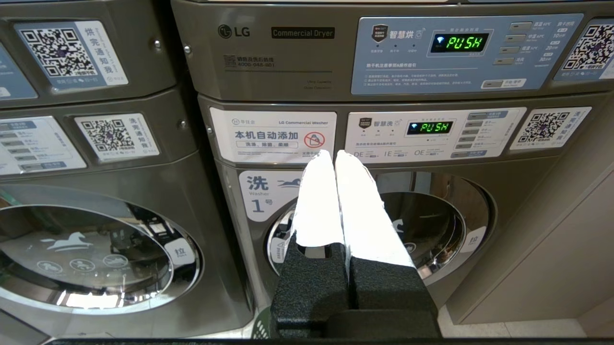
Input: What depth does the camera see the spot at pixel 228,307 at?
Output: 100 centimetres
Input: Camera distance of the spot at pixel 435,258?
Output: 84 centimetres
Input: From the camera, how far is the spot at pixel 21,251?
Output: 70 centimetres
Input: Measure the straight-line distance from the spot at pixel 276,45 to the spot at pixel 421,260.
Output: 71 centimetres
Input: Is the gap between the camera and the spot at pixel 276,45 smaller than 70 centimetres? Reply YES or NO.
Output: YES
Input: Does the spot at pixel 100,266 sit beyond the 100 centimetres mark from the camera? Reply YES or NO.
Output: NO
